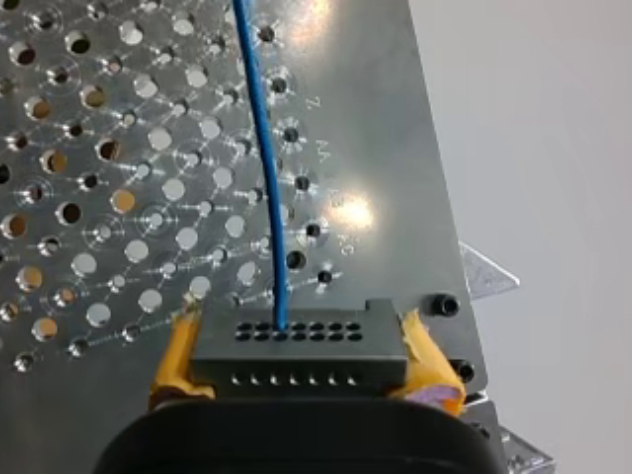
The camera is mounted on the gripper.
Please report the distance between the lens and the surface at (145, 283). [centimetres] 22.8 centimetres
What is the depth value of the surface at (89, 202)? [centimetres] 22.2 centimetres
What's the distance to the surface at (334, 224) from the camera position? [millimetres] 247 millimetres
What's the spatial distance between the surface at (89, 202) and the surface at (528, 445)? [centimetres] 24.3 centimetres
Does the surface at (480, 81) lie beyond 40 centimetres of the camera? nope
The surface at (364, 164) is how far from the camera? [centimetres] 24.9 centimetres
